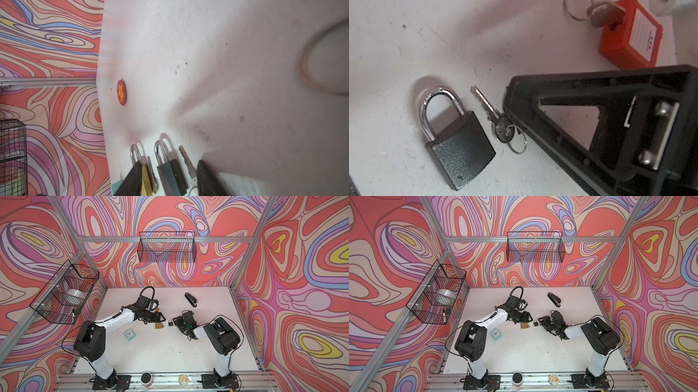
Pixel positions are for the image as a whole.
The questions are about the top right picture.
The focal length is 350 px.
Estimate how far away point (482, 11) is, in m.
0.206
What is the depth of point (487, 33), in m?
0.208
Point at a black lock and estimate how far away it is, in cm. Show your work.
Pixel: (462, 150)
Edges: (426, 148), (478, 120)
Size in pixels = sqrt((478 - 426)**2 + (148 - 120)**2) = 59 px
Actual size ~ 3.2 cm
Distance from the camera = focal length * actual size / size in pixels = 350 * 3.2 / 59 = 19.0 cm
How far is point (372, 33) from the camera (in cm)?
17.1
